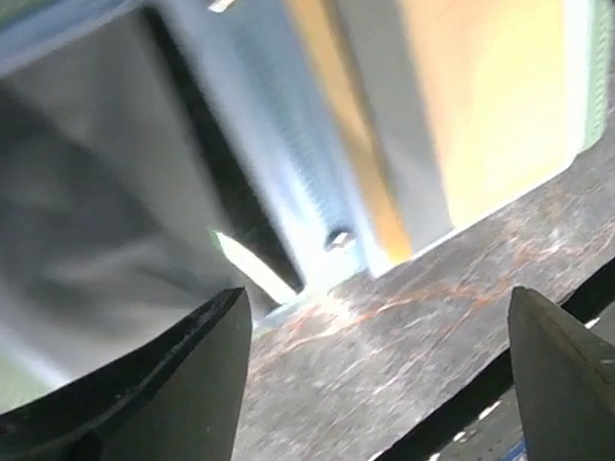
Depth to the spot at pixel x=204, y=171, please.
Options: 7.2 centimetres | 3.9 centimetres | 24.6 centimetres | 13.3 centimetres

13.3 centimetres

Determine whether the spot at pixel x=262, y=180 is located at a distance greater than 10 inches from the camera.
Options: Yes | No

No

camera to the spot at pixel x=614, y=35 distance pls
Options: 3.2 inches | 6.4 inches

6.4 inches

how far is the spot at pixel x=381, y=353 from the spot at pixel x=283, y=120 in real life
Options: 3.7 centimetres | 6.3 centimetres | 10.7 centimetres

10.7 centimetres

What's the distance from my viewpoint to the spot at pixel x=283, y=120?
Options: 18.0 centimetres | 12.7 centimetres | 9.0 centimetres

12.7 centimetres

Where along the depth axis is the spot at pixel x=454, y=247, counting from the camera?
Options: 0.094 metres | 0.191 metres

0.191 metres

